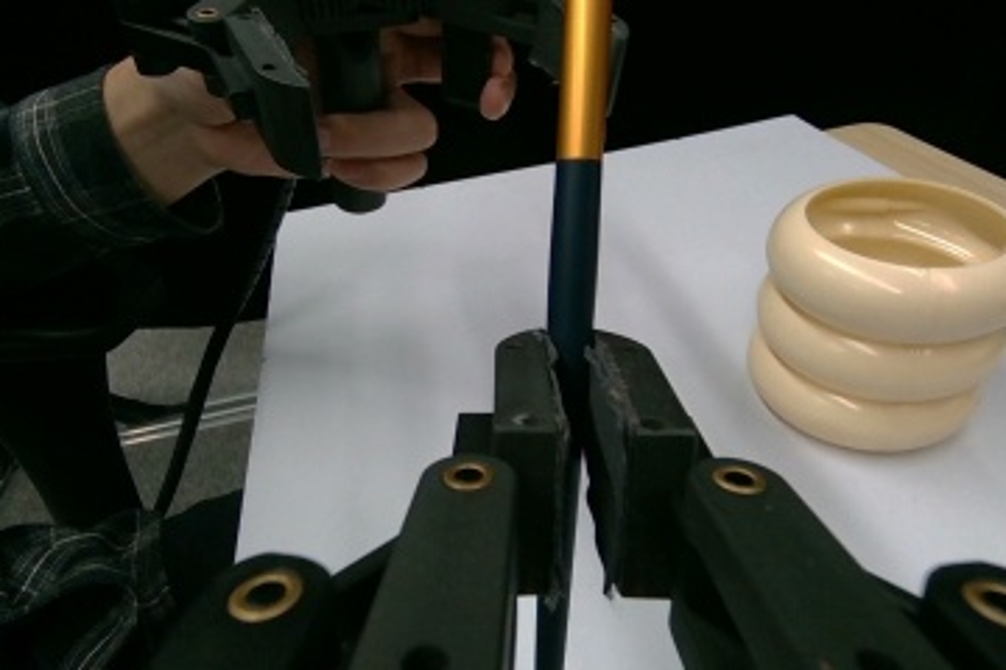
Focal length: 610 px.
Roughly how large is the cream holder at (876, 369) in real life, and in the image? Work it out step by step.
Actual size ≈ 12.9 cm
Edges: (853, 449), (926, 182)
Size in pixels = √((926 - 853)² + (449 - 182)²) = 277 px
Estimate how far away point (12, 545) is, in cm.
31.5
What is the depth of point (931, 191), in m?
0.28
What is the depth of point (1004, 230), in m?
0.25
